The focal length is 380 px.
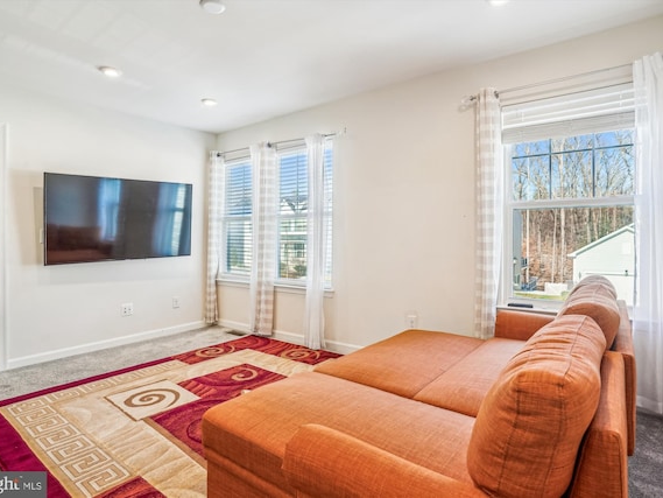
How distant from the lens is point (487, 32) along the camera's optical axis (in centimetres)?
253

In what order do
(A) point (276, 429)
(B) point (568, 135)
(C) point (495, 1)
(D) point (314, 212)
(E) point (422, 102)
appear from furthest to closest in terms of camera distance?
(D) point (314, 212), (E) point (422, 102), (B) point (568, 135), (C) point (495, 1), (A) point (276, 429)

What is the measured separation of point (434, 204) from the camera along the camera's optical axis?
10.5 ft

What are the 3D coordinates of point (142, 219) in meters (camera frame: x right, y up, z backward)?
(-2.06, 0.32, -4.24)

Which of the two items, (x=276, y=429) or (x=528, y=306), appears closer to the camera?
(x=276, y=429)

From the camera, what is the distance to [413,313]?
3.34 m

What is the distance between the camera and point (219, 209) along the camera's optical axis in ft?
16.3

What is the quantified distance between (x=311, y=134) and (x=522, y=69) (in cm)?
202

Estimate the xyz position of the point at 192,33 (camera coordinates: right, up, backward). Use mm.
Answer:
(-926, 1442, -2582)

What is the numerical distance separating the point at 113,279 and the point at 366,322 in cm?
274

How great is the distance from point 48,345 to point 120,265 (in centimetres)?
98

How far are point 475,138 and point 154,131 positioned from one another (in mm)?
3543

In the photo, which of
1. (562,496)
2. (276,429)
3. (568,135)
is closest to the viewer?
(562,496)

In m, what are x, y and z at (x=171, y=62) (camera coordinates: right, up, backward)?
(-1.25, 1.46, -3.02)

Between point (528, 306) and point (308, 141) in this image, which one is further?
point (308, 141)

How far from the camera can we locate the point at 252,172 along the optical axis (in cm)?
461

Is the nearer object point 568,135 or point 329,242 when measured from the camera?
point 568,135

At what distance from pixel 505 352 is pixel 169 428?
2.06 meters

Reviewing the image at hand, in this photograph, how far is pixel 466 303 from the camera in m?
3.04

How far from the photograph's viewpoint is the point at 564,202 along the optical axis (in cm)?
272

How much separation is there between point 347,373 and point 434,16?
219cm

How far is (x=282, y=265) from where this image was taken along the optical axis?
4454 mm

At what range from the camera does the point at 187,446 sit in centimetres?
214
